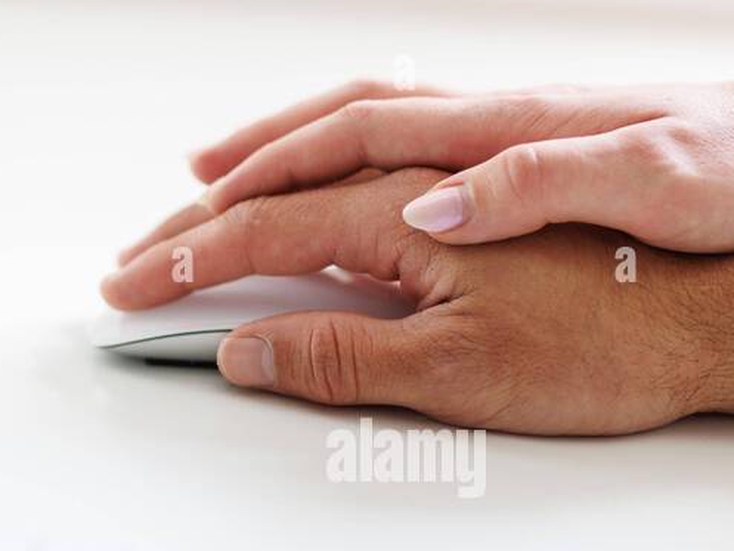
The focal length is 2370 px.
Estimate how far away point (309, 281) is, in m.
0.634
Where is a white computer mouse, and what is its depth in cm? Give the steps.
Location: (234, 310)
Opposite edges: (96, 340), (395, 287)
Size in the image = √((395 − 96)² + (340 − 287)²) = 304 px
Physical size ≈ 8.0 cm
Depth = focal length × physical size / size in the image = 2370 × 8.0 / 304 = 62.4 cm
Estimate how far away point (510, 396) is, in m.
0.597
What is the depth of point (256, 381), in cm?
61.3
